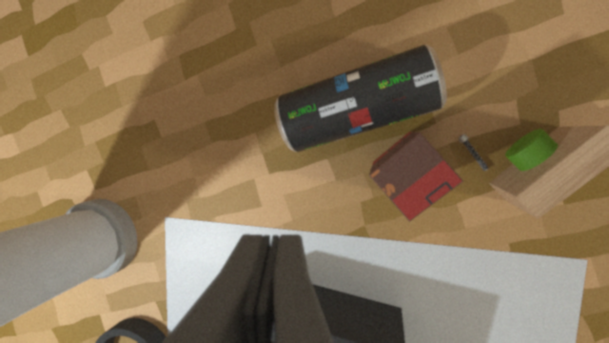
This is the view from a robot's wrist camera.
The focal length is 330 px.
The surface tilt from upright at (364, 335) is 0 deg.
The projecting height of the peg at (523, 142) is 0.015 m.
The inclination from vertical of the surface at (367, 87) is 78 deg.
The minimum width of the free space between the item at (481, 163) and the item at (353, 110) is 0.033 m.
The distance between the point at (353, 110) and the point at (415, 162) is 0.075 m.
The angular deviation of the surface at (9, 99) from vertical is 90 deg.
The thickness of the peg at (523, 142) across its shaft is 0.031 m.
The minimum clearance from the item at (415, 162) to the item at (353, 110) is 0.011 m.
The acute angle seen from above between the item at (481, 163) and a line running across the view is 53 deg.
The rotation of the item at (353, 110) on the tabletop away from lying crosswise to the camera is 17 deg.
